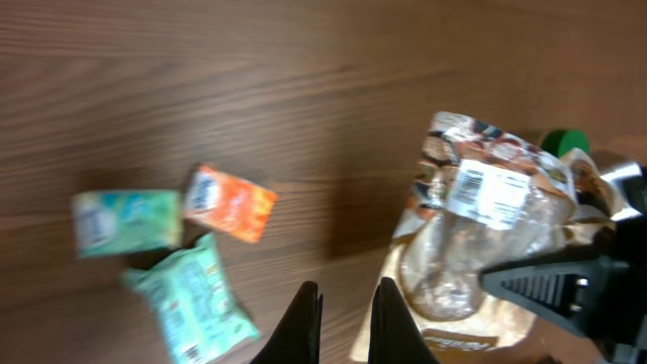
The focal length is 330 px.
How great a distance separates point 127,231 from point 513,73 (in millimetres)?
520

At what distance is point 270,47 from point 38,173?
0.229 m

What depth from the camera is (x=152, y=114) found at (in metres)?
0.292

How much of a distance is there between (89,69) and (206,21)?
0.353 ft

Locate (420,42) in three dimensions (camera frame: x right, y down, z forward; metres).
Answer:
(0.117, -0.172, 0.402)

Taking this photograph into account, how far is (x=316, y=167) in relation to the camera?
361 millimetres

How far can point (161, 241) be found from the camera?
278 millimetres

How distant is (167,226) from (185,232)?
0.036m

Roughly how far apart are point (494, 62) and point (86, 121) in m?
0.489

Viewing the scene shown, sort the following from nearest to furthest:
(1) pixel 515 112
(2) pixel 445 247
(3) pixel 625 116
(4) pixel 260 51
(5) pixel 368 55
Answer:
(2) pixel 445 247
(4) pixel 260 51
(5) pixel 368 55
(1) pixel 515 112
(3) pixel 625 116

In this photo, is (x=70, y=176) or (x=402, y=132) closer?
(x=70, y=176)

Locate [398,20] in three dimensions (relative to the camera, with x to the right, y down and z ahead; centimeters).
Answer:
(8.8, -19.2, 38.7)

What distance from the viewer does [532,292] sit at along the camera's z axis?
8.99 inches

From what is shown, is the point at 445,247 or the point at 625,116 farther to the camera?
the point at 625,116

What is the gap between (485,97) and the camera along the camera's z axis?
1.491 ft

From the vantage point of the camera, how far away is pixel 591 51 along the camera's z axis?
54.3 centimetres

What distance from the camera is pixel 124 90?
0.926 ft

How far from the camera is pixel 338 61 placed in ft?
1.181

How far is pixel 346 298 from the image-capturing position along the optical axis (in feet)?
1.287

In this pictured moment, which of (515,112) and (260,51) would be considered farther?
(515,112)

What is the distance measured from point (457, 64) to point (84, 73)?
411 mm

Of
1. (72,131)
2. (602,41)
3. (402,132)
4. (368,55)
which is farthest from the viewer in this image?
(602,41)

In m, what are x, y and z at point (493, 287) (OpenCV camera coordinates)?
(0.119, 0.074, 0.229)
